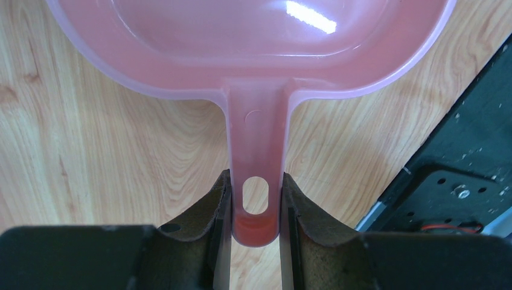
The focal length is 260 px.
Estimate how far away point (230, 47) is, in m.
0.122
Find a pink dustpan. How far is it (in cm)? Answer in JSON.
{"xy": [256, 55], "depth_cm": 12.3}
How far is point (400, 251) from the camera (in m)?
0.033
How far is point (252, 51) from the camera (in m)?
0.123
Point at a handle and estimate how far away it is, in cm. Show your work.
Pixel: (256, 116)
Endpoints: (230, 163), (284, 163)
Size in the image = 284 - 230 = 54 px
Physical size ≈ 2.4 cm
Depth = focal length × physical size / size in the image = 260 × 2.4 / 54 = 11.6 cm
